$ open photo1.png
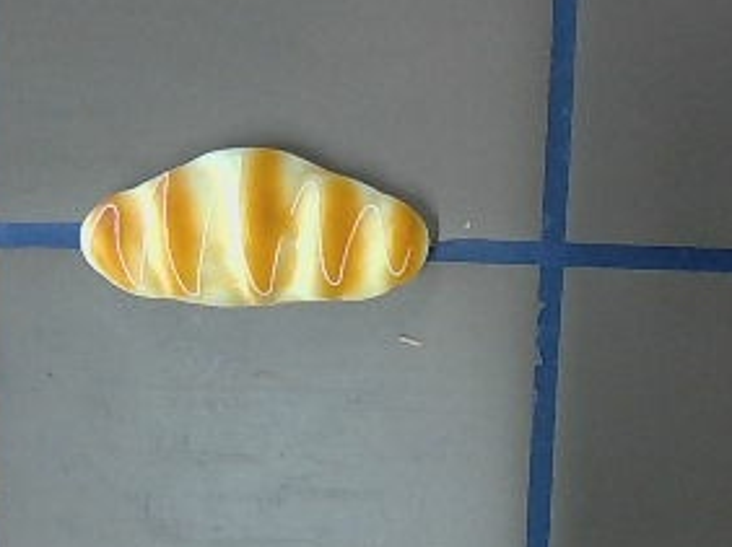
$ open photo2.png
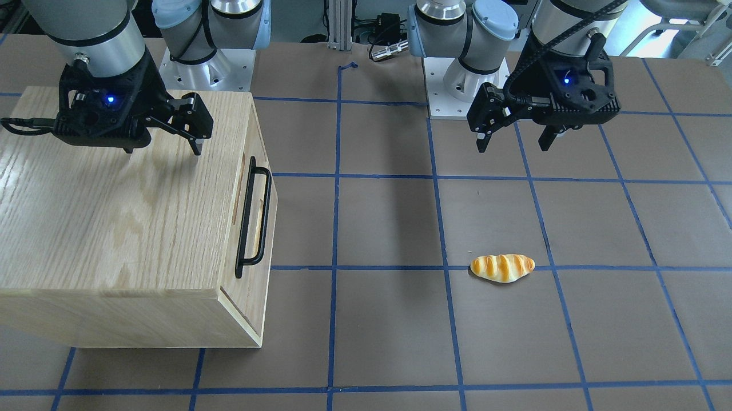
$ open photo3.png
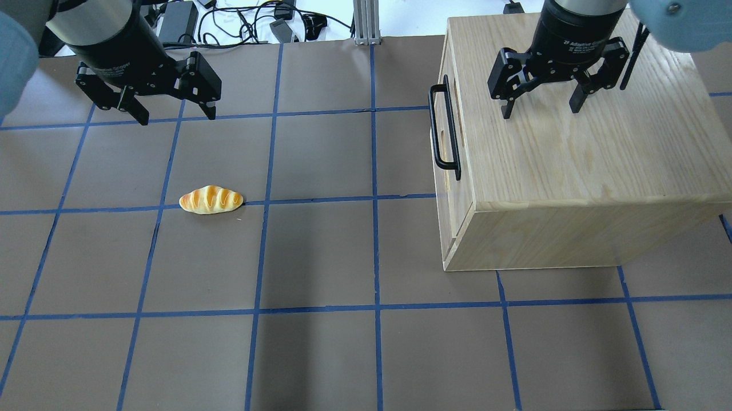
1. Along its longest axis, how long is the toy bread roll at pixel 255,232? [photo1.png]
13.9 cm
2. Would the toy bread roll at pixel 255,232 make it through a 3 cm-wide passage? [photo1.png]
no
